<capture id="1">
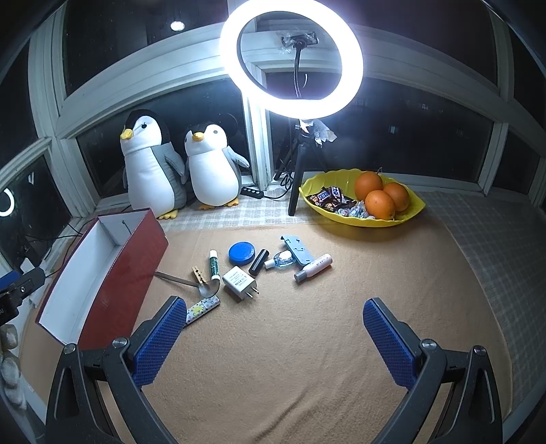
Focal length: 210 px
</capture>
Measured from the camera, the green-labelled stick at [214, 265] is 36.7 centimetres away.
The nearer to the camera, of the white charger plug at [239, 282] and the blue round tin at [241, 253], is the white charger plug.
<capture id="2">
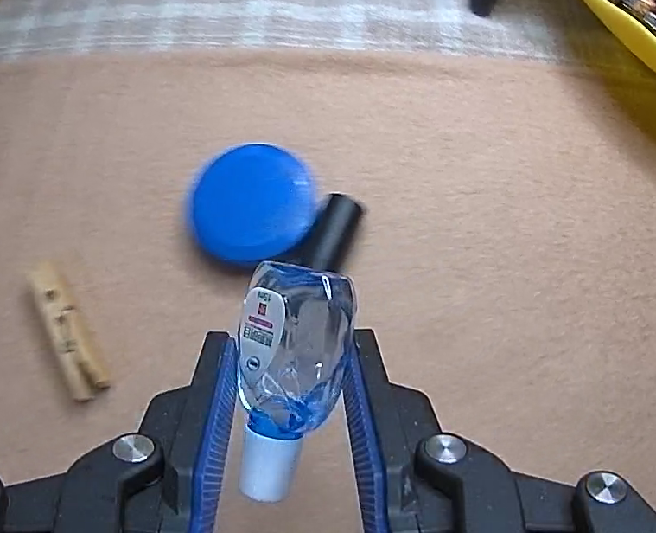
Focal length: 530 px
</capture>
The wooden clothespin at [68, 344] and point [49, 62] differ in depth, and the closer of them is the wooden clothespin at [68, 344].
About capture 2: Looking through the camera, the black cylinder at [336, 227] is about 19.4 centimetres away.
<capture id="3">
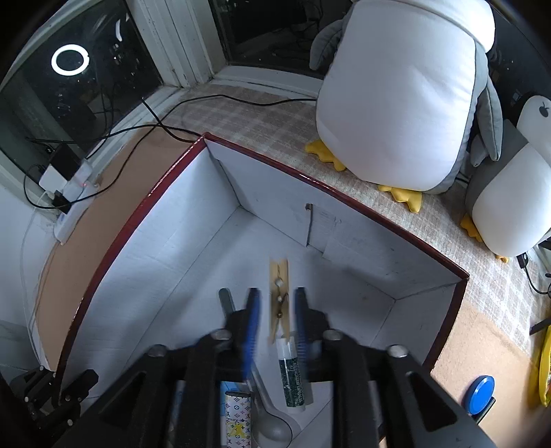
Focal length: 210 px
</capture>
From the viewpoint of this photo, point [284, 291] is 18.4 centimetres away.
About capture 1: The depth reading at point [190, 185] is 53.8 centimetres.
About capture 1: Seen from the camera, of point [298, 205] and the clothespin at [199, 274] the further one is point [298, 205].
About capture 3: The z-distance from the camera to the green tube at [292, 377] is 14.4 centimetres.
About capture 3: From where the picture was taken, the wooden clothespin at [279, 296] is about 18.3 centimetres away.
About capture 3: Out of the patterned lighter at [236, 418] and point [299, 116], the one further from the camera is point [299, 116].
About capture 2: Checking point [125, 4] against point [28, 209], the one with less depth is point [28, 209].
